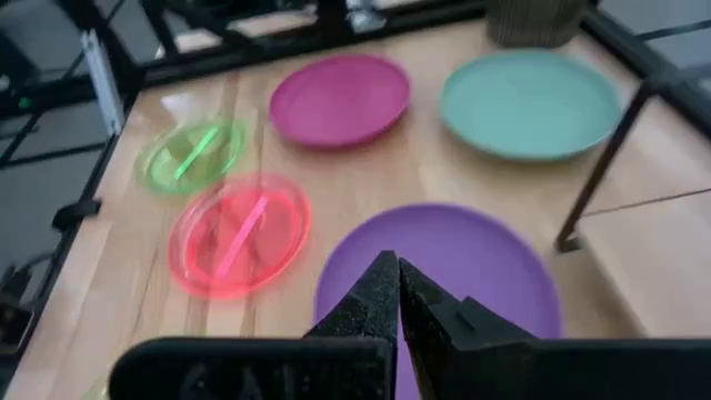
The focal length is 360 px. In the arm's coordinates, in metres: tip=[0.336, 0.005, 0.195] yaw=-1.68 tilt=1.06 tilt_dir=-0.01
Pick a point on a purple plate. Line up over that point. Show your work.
Purple plate: pixel (446, 267)
Going straight down, the gripper lands: below the image
Offset right in the image ≈ 0.036 m
Offset up in the image ≈ 0.111 m
Image right, in the arm's axes = (cos(yaw), sin(yaw)) = (cos(-1.68), sin(-1.68)) = (-0.109, -0.994)
Image up, in the arm's axes = (-sin(yaw), cos(yaw)) = (0.994, -0.109)
Move = offset right × image right + offset up × image up = 0.036 × (-0.109, -0.994) + 0.111 × (0.994, -0.109) = (0.106, -0.048) m
Target = tip + move = (0.336, 0.005) + (0.106, -0.048) = (0.442, -0.043) m
Length of the move = √(0.106² + (-0.048)²) = 0.116 m
Already lined up (within 0.02 m)? 0.116 ≥ 0.02, so no
